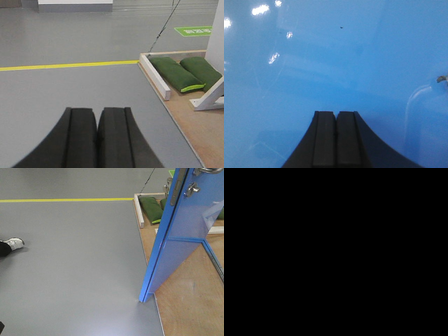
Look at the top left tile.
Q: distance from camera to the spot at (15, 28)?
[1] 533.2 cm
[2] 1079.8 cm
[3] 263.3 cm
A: [3] 263.3 cm
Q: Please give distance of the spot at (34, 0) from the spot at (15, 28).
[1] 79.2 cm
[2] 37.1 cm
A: [1] 79.2 cm
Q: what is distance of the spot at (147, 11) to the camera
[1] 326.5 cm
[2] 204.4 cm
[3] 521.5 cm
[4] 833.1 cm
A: [1] 326.5 cm
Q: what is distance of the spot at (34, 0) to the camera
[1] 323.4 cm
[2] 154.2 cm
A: [1] 323.4 cm
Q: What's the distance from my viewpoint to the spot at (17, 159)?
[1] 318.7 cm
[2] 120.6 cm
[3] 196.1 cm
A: [2] 120.6 cm
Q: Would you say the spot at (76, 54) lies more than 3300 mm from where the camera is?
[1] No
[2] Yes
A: [1] No
